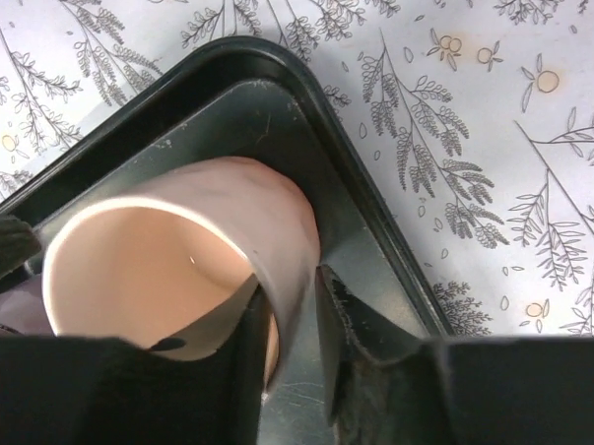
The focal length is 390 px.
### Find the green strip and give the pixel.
I can't answer that: there isn't a green strip in the photo.

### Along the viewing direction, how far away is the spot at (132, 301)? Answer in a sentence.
The range from the camera to the spot at (132, 301) is 16.5cm.

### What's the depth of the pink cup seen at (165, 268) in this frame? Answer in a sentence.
Looking through the camera, the pink cup seen at (165, 268) is about 18.4cm away.

